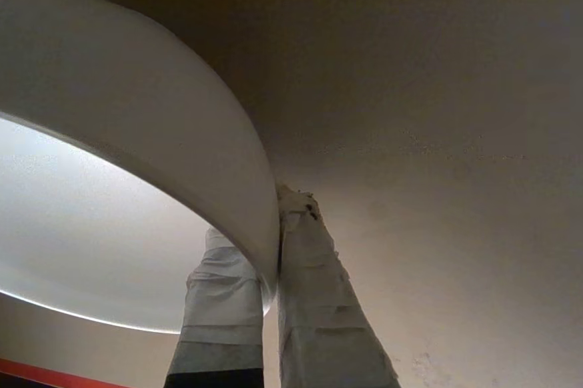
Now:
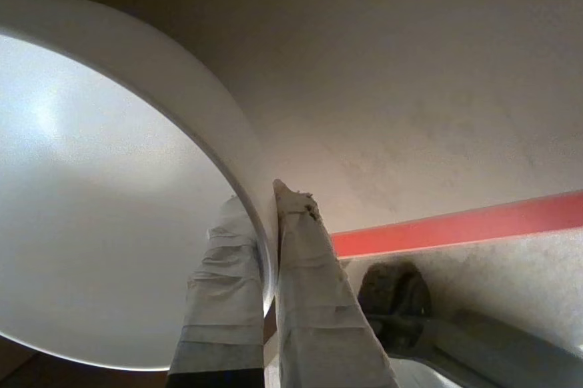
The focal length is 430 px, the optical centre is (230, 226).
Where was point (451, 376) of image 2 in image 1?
out of view
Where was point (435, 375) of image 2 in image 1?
out of view
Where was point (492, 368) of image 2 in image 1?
out of view
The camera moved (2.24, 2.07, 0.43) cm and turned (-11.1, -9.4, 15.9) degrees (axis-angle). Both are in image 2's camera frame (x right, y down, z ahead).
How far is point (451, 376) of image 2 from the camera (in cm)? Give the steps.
In image 1: out of view, so can't triangulate
Estimated depth ≈ 47.7 cm
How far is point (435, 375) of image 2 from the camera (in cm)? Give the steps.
In image 1: out of view, so can't triangulate
Estimated depth ≈ 48.9 cm
